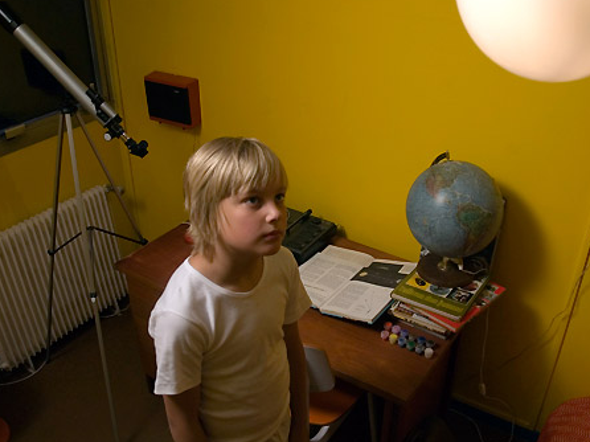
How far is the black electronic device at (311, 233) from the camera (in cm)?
242.6
